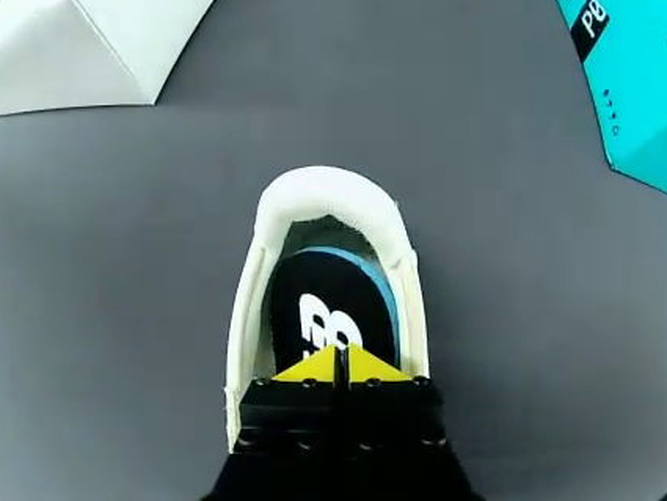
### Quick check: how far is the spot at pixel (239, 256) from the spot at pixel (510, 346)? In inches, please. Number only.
7.4

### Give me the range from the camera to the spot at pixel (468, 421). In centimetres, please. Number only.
18.3

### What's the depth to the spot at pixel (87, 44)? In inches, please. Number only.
5.9

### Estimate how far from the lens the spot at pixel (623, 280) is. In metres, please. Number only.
0.194

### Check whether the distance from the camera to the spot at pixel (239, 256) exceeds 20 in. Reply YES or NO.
NO

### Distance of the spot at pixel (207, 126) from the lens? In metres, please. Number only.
0.228

